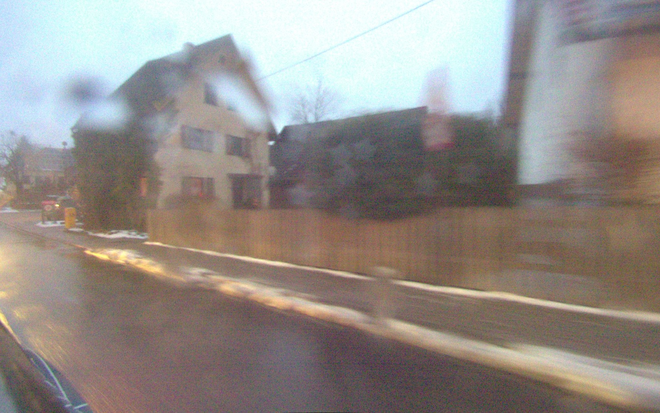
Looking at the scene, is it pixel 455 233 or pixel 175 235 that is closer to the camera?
pixel 455 233

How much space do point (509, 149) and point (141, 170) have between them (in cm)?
1690

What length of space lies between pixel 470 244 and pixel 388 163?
1817 millimetres

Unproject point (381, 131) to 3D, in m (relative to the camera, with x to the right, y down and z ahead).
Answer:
(0.98, -1.25, 5.98)

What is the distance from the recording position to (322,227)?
7.07 meters

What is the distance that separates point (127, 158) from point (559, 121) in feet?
59.6

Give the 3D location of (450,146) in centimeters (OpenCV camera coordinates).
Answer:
(206, -94, 563)

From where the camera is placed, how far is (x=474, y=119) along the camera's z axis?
18.7 ft

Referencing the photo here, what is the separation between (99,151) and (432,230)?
19212 mm

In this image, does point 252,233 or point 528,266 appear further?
point 252,233

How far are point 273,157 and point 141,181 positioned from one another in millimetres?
12493

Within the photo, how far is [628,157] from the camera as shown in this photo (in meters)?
4.09

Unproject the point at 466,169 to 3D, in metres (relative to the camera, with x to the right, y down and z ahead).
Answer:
(2.31, -0.57, 5.59)

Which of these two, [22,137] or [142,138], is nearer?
[142,138]

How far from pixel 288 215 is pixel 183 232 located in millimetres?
5076

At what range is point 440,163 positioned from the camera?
550 centimetres

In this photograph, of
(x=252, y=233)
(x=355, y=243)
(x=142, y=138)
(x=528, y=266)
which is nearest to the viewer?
(x=528, y=266)

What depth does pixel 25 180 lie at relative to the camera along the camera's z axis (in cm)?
7180

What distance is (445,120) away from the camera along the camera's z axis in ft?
18.1

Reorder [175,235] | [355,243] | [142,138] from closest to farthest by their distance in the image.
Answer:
1. [355,243]
2. [175,235]
3. [142,138]

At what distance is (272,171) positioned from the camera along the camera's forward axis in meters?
23.6

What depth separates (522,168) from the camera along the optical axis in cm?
596

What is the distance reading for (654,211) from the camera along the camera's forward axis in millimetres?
3927
